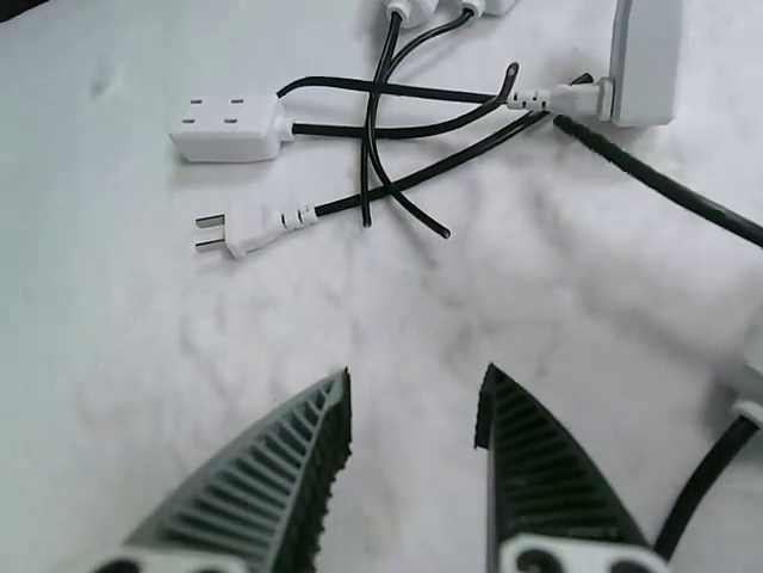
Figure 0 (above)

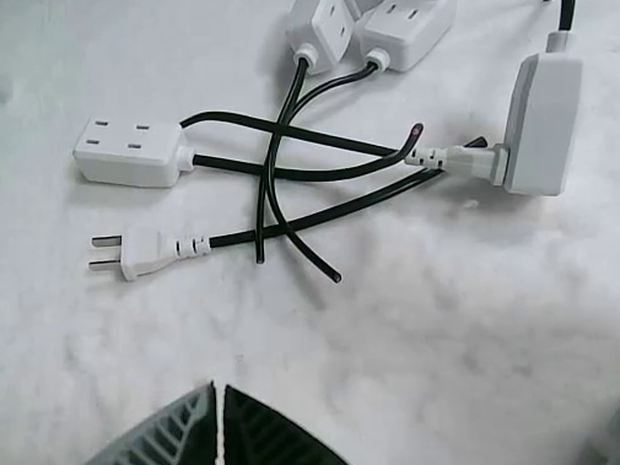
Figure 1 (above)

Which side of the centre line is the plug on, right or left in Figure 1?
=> left
